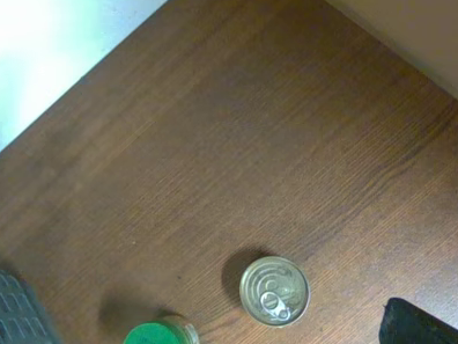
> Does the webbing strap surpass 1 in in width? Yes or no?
Can't see any webbing strap.
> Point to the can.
x=273, y=291
